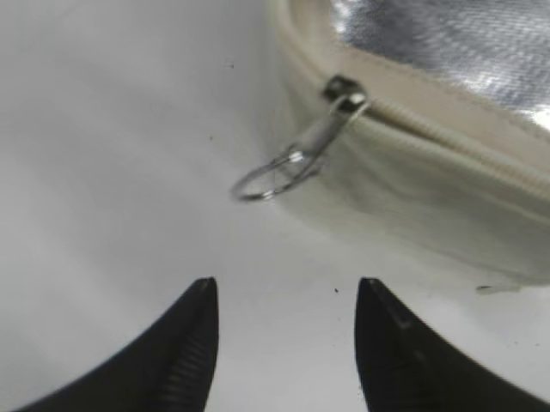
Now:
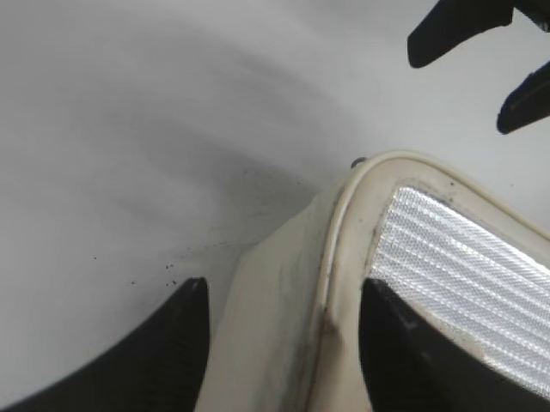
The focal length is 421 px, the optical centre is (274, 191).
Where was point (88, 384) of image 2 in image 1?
on the gripper
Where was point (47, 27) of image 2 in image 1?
out of view
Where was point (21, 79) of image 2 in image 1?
out of view
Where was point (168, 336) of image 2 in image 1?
on the gripper
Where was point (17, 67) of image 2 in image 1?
out of view
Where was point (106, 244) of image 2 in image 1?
out of view
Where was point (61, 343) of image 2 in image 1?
[202, 28]
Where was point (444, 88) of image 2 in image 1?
out of view
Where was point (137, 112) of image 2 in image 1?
out of view
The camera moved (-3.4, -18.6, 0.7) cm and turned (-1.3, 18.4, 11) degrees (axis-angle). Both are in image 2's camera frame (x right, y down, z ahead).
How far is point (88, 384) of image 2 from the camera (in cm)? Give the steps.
Match in image 1: it moves with the camera, so can't triangulate
Estimated depth ≈ 6.9 cm
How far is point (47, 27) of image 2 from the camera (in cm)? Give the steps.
Match in image 1: out of view, so can't triangulate
Estimated depth ≈ 30.1 cm
